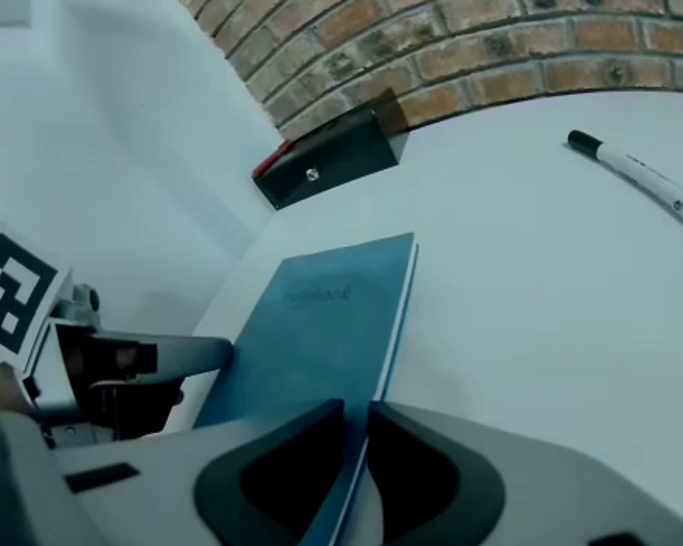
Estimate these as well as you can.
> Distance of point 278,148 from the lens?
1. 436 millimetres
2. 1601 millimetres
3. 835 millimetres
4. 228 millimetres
1
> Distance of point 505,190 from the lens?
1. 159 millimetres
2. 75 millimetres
1
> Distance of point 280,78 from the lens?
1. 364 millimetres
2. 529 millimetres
1
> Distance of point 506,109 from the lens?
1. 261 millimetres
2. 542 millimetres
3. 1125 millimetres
1
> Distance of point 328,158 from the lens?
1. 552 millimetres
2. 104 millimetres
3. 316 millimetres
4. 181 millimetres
3
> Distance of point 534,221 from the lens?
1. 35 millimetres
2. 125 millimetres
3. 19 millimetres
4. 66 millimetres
2
